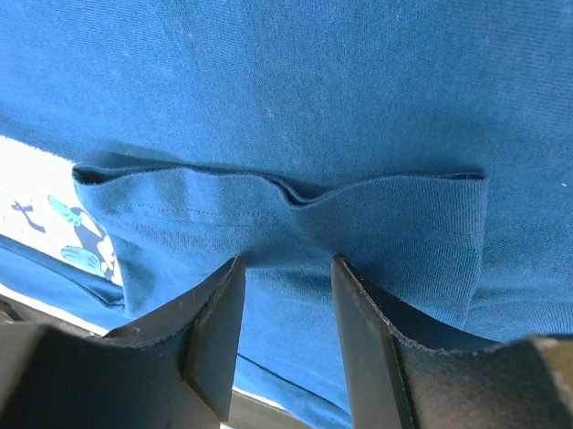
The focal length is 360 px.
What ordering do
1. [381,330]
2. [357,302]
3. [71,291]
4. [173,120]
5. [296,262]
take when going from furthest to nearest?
1. [71,291]
2. [296,262]
3. [173,120]
4. [357,302]
5. [381,330]

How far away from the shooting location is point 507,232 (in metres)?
0.105

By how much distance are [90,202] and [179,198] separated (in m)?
0.045

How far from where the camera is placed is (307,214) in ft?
0.409

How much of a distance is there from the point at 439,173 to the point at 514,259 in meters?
0.037

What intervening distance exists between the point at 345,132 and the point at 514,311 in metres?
0.089

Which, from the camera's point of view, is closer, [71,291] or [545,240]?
[545,240]

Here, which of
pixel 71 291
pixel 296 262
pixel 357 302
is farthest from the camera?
pixel 71 291

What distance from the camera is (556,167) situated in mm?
89

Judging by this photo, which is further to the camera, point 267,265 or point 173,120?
point 267,265

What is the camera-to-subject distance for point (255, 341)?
0.675ft

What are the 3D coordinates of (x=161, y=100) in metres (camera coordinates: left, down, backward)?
(0.042, -0.038, -0.120)

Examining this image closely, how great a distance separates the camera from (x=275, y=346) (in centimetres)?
20.1

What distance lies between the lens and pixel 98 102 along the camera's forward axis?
0.129 metres

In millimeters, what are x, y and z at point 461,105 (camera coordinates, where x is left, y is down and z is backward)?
(-43, -27, -88)

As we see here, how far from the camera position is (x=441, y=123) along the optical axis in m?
0.093

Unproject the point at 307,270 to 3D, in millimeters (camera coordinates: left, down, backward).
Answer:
(-9, 23, -149)

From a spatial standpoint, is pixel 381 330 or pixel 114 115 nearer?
pixel 381 330

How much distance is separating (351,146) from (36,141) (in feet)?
0.462

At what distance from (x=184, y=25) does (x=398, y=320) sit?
3.76 inches

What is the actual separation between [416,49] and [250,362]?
20.4 centimetres

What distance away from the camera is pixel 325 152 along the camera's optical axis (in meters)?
0.112

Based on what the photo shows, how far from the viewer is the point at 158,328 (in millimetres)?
76
